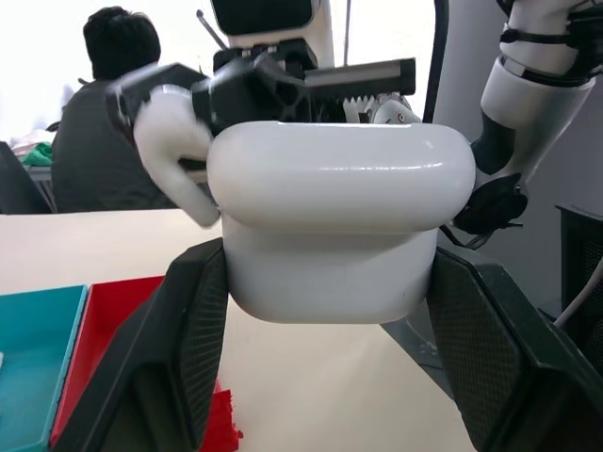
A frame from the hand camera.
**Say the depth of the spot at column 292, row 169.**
About 6.8 cm.

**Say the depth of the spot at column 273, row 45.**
About 14.5 cm.

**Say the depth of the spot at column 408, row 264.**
About 8.2 cm.

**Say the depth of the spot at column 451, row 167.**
About 6.9 cm.

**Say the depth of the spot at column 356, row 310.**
About 8.7 cm.

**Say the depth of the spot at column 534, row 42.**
About 24.9 cm.

